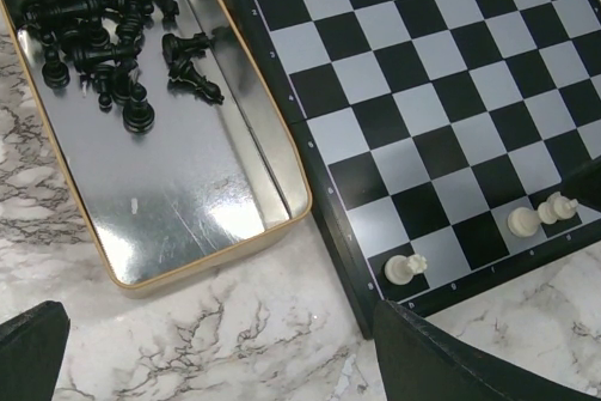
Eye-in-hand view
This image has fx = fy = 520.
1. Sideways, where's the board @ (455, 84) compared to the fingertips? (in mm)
right 155 millimetres
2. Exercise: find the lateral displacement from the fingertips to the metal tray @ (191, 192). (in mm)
left 23 millimetres
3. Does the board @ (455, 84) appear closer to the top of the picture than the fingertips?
yes
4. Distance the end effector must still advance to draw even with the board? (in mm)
230 millimetres
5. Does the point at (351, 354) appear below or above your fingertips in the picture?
below
